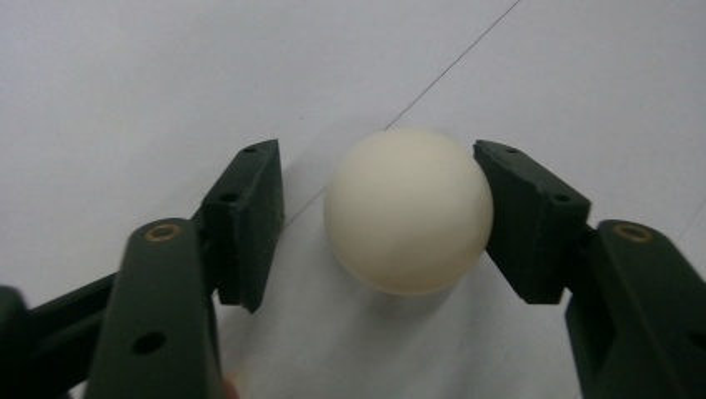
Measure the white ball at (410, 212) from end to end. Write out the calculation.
True span ≈ 3.6 cm
Edges: (325, 212), (492, 212)
Span in pixels = 492 − 325 = 167 px
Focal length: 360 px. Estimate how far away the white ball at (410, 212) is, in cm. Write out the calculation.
Distance = focal length × true span / span in pixels = 360 × 3.6 / 167 = 7.8 cm
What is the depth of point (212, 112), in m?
0.11
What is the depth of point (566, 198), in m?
0.07
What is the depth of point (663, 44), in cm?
13.3
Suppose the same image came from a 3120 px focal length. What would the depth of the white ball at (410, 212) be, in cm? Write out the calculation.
Distance = focal length × true span / span in pixels = 3120 × 3.6 / 167 = 67.3 cm
